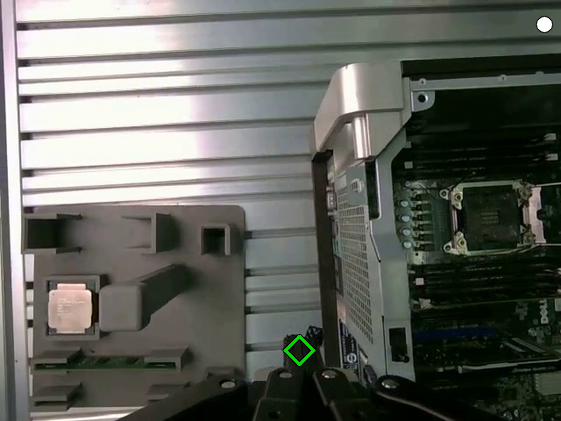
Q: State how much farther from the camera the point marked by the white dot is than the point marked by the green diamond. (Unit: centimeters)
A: about 23.2 cm
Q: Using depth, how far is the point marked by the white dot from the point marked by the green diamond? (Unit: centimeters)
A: about 45.2 cm
